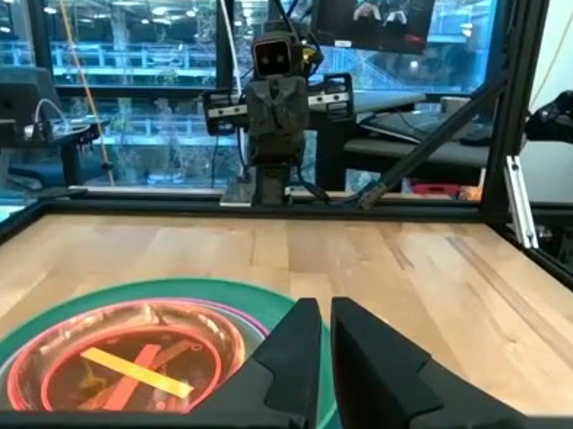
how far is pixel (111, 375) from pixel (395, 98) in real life 119.6 centimeters
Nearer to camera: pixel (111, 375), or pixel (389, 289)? Pixel (111, 375)
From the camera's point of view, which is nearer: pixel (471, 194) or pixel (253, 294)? Pixel (253, 294)
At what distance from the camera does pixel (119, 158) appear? 328.0 centimeters
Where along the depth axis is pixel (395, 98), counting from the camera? 135.4 centimeters
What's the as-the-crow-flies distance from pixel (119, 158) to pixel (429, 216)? 288.6 centimeters
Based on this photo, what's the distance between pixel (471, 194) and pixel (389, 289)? 52.0 centimeters
